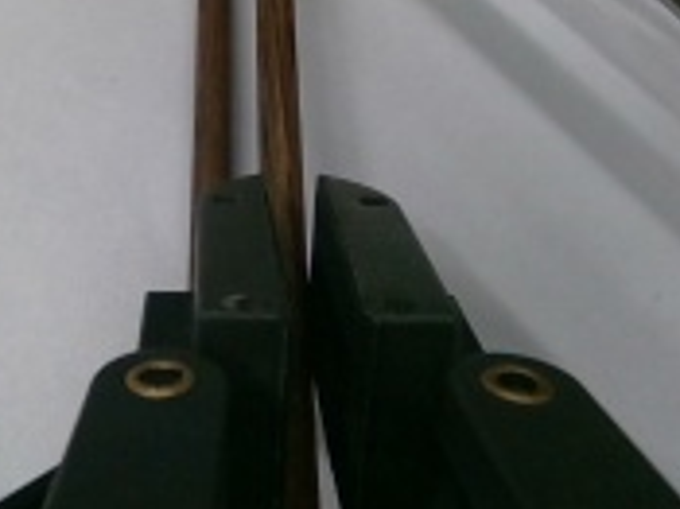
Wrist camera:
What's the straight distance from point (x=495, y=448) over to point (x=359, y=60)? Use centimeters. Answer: 8.8 centimeters
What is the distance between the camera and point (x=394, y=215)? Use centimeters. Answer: 9.1 centimeters
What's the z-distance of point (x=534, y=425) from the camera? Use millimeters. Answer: 67 millimeters
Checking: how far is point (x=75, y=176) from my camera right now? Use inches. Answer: 5.1 inches
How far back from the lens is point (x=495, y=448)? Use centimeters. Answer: 6.5 centimeters
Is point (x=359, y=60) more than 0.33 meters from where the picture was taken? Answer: No
